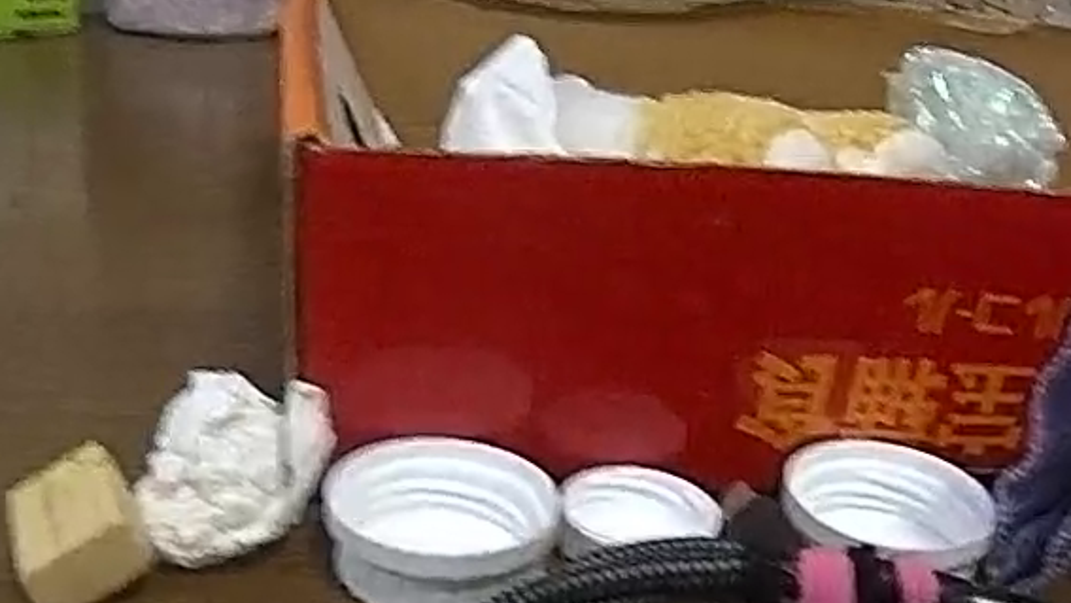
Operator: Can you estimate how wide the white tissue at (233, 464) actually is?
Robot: Around 31 millimetres, I'd say.
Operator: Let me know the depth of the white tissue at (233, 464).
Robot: The white tissue at (233, 464) sits about 252 millimetres away.
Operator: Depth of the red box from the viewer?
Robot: It's about 257 millimetres away.
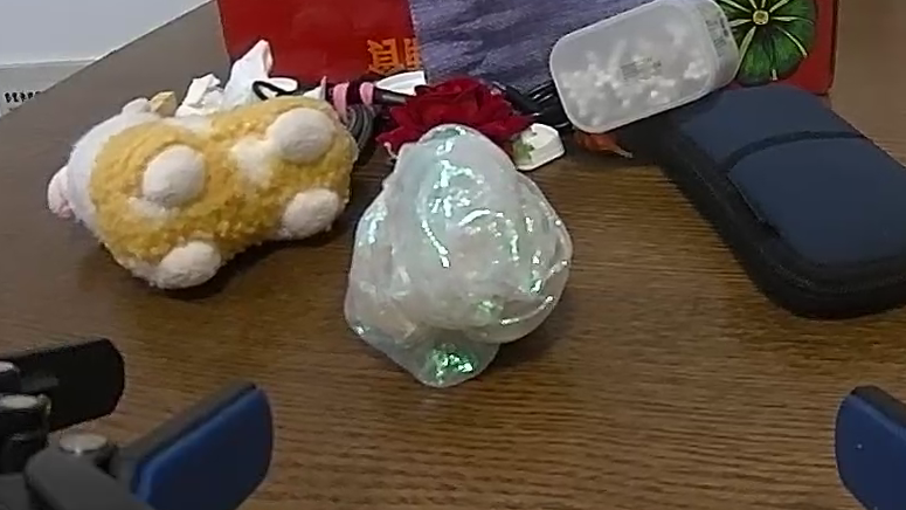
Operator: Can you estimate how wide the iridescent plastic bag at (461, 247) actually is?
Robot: Around 57 millimetres, I'd say.
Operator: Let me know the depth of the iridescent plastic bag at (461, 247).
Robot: The iridescent plastic bag at (461, 247) sits about 228 millimetres away.
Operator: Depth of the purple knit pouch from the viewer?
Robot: It's about 384 millimetres away.
